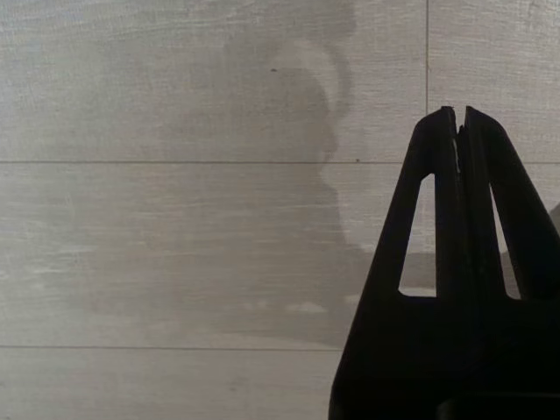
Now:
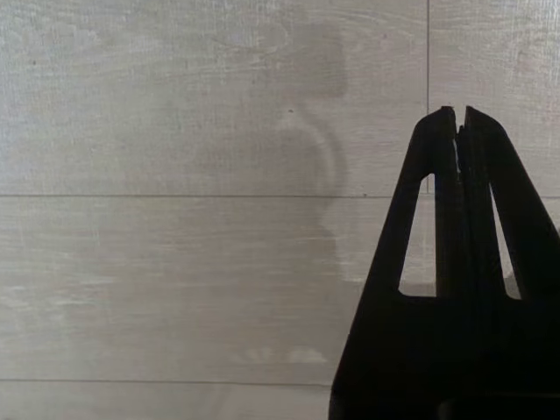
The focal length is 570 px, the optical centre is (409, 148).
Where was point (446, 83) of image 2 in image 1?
[448, 39]
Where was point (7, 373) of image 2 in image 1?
out of view
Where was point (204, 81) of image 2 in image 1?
[175, 36]
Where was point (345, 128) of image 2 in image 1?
[335, 89]
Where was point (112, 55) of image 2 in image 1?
[68, 8]
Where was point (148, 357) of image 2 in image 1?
[136, 324]
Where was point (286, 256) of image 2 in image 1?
[275, 224]
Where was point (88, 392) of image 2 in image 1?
[76, 358]
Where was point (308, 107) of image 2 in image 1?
[293, 66]
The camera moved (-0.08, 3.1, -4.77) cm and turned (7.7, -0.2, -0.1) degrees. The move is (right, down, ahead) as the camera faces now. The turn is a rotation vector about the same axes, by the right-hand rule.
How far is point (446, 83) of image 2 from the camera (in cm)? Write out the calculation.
Same point in image 1: (448, 39)
Lens distortion: small
With the camera's turn undone = (448, 39) rotated by (-7.7, 0.2, 0.1) degrees = (449, 117)
Shift in y = 117 - 83 = 34 px
Pixels from centre = 117 - 148 = -31 px
Depth = (focal length * move down - pixels from centre * move ahead) / shift = (570 * 3.1 - (-31) * (-4.77)) / 34 = (1767 - 147.87) / 34 = 1619.13 / 34 = 47.6 cm
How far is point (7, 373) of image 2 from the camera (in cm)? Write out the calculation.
Same point in image 1: out of view, so can't triangulate
Depth ~ 56.4 cm
